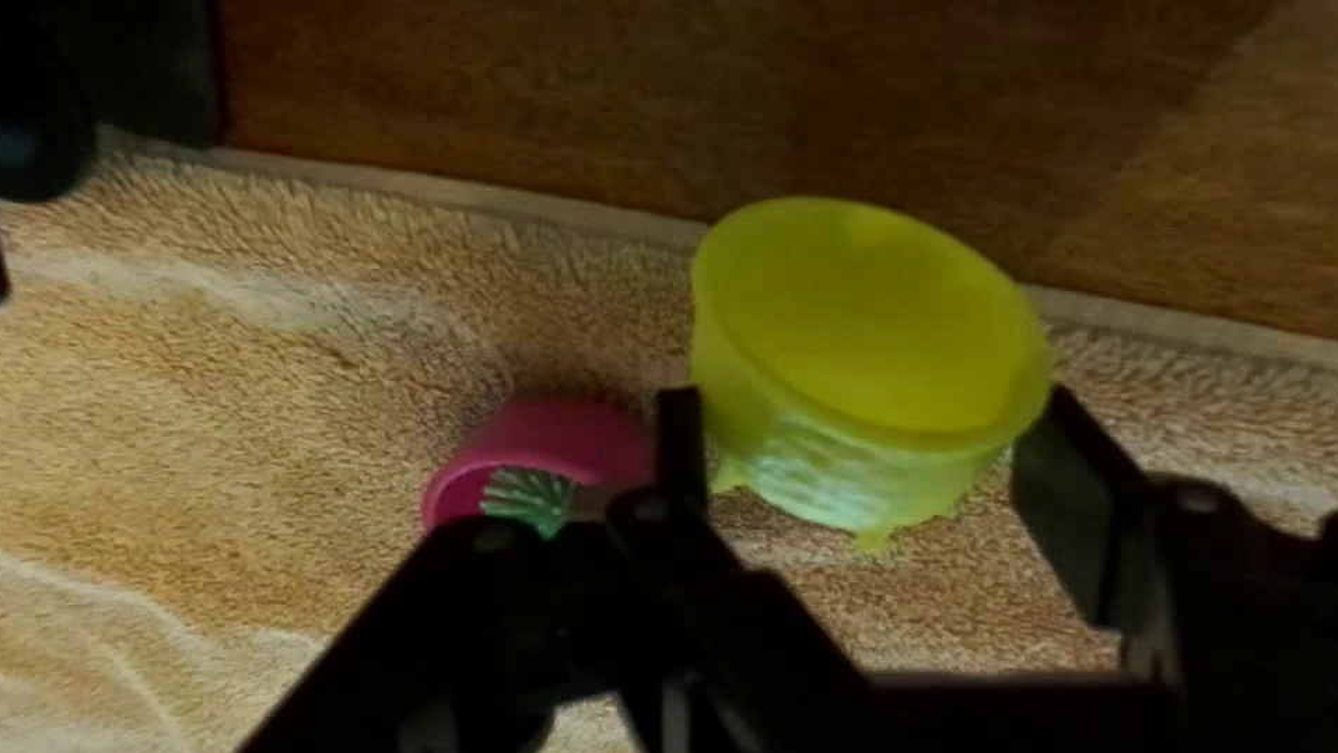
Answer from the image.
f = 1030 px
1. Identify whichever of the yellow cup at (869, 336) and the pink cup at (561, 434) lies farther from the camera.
pink cup
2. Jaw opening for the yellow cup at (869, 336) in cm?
5.0
